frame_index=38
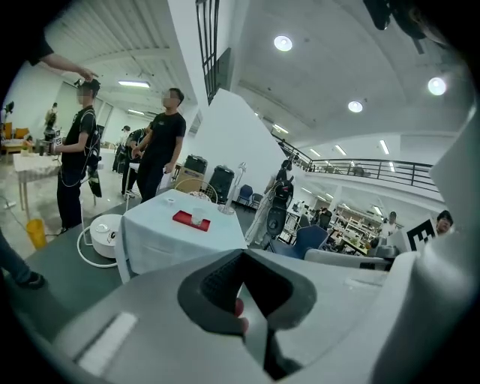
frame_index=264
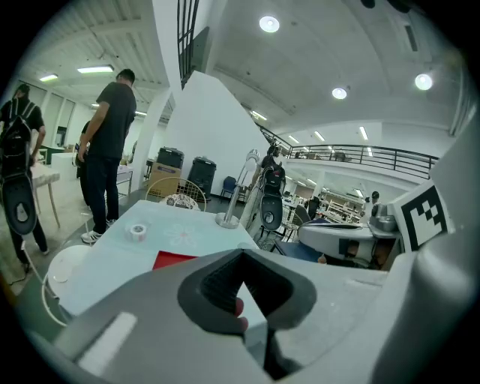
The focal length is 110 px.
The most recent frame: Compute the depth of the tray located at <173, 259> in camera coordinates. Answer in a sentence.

It's roughly 28 cm from the lens.

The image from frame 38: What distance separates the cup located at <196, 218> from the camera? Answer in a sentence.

That's 53 cm.

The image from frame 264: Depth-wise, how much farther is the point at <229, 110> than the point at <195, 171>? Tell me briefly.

By about 50 cm.

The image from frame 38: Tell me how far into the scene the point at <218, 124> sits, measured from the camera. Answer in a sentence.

Its depth is about 325 cm.

